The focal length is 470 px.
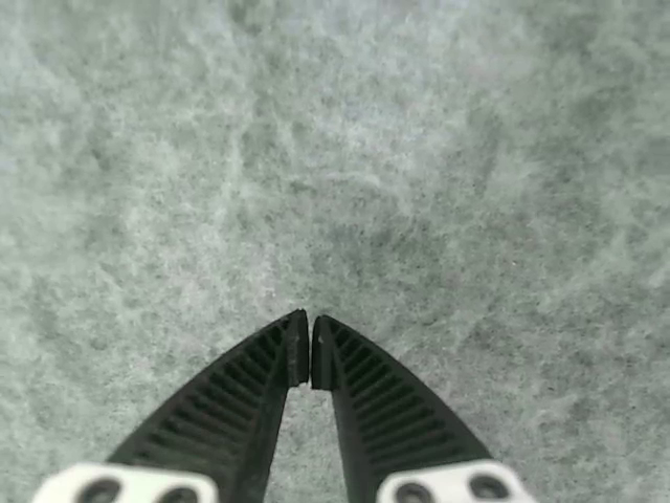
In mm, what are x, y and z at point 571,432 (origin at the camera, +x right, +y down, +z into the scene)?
(75, 58, 149)

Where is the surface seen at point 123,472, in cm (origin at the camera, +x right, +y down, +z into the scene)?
(-3.2, 3.5, 7.4)

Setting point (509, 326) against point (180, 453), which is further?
point (509, 326)

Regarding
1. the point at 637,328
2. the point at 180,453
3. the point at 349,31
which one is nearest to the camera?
the point at 180,453

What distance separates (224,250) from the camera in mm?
133

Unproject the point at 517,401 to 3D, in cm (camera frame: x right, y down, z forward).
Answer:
(5.7, 4.7, 14.6)

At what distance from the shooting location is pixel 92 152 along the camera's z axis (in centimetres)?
12.5

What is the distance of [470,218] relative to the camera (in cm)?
13.1

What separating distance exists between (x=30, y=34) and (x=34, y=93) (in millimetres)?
14

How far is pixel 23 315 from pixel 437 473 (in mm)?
122

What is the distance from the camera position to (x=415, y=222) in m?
0.13

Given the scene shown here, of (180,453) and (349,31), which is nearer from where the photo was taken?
(180,453)

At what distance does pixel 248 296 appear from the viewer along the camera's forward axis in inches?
5.35

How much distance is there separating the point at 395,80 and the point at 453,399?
0.10 meters

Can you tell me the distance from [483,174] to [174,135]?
0.271 feet

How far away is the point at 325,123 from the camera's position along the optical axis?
12.4 cm

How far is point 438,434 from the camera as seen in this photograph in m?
0.09

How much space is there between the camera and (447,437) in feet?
0.29

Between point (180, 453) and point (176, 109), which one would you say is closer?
point (180, 453)

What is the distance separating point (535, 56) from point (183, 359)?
127mm

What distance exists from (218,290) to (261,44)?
67 millimetres

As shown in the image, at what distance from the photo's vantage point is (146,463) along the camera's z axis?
79 mm

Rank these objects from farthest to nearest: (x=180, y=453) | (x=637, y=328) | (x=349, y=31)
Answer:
1. (x=637, y=328)
2. (x=349, y=31)
3. (x=180, y=453)
